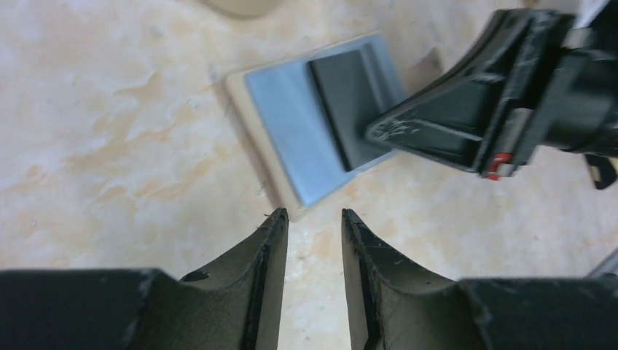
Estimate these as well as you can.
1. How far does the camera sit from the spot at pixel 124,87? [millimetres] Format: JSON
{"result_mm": 179}
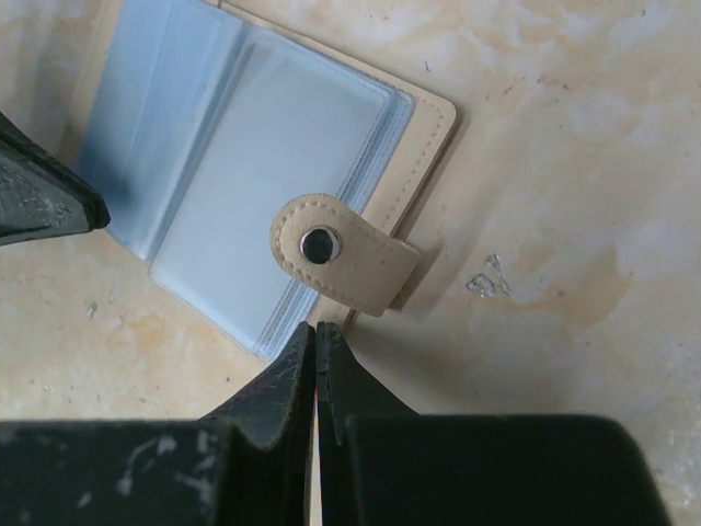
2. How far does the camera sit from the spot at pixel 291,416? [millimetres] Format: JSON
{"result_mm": 78}
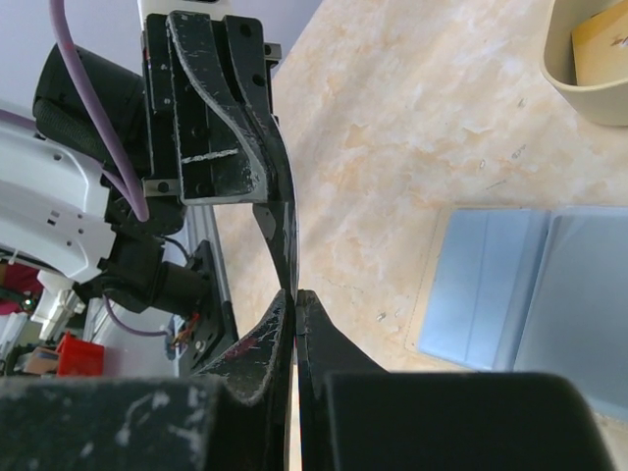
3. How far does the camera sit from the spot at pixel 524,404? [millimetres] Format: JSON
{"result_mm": 33}
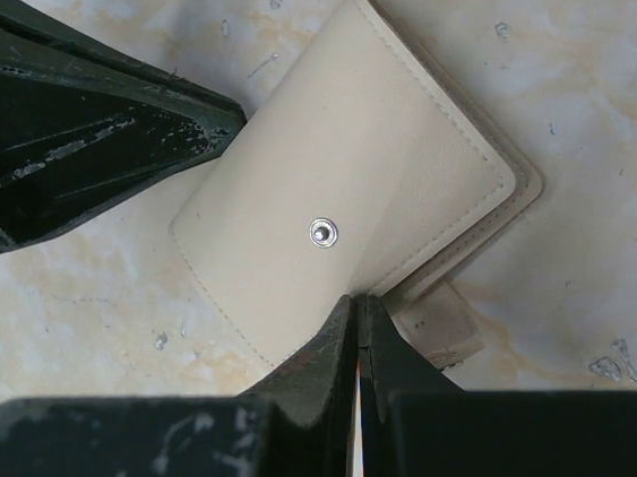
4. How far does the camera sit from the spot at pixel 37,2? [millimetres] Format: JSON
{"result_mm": 240}
